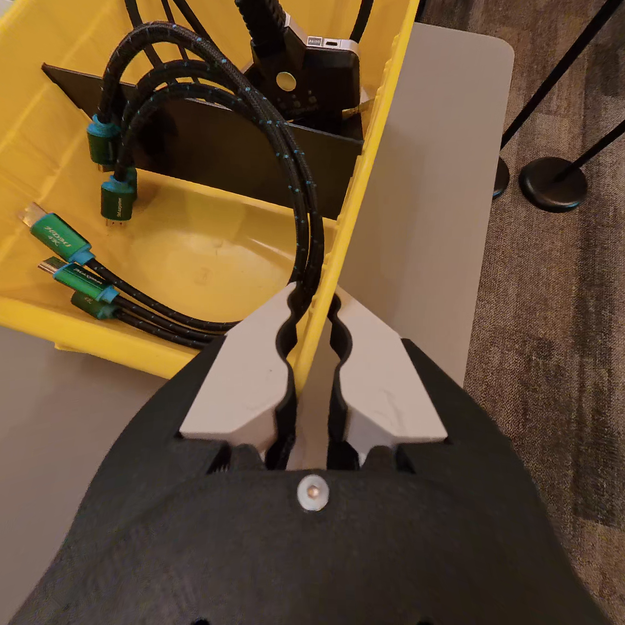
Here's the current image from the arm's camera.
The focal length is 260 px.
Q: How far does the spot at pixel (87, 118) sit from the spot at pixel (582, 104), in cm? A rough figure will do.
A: 182 centimetres
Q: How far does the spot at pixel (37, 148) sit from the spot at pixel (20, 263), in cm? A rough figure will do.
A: 7 centimetres
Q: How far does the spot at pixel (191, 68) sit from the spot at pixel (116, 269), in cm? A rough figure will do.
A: 16 centimetres
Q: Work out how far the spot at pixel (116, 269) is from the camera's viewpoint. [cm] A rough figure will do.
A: 21 centimetres
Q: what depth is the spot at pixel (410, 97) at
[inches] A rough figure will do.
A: 10 inches
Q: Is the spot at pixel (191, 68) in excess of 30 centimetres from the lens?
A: No
